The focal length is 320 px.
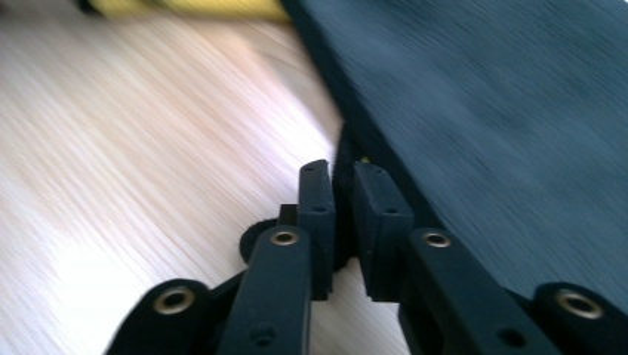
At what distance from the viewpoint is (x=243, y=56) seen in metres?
0.15

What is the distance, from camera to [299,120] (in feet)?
0.45

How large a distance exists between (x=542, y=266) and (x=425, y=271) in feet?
0.22

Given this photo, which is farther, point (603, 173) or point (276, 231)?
point (603, 173)

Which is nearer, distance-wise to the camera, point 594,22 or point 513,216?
point 513,216

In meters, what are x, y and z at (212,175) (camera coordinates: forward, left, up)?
(0.121, 0.038, 0.001)

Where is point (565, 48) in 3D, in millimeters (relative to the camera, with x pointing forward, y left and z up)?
(153, -120, 62)

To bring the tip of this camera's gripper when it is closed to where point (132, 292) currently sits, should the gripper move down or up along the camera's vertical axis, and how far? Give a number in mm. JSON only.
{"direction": "down", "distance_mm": 30}

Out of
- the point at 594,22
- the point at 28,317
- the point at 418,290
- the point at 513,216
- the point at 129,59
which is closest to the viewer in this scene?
the point at 418,290

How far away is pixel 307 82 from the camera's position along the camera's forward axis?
0.14 meters

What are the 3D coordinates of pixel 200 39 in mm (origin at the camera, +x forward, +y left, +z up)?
(149, 52, 64)

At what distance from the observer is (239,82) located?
14.1cm

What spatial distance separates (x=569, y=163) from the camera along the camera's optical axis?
0.13 m

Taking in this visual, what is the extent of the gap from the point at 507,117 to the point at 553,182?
0.104ft

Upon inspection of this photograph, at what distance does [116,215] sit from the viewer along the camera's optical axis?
0.362 ft

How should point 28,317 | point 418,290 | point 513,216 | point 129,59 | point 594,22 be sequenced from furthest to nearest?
point 594,22 > point 129,59 > point 513,216 > point 28,317 > point 418,290

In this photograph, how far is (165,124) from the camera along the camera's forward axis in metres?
0.13

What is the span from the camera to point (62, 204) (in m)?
0.11

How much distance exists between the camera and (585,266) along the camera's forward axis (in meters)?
0.11

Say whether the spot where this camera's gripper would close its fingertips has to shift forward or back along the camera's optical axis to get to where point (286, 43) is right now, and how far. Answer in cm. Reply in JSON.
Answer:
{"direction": "forward", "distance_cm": 4.1}

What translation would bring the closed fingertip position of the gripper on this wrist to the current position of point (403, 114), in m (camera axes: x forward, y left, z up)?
(0.004, -0.024, 0.029)

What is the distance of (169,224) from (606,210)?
0.16 meters

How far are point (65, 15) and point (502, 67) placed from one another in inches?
7.79

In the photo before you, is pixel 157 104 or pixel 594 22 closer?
pixel 157 104

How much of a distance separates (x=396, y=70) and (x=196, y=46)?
3.55 inches

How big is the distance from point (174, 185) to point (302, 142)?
5.1cm

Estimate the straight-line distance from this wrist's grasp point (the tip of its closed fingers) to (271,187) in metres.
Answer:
0.03
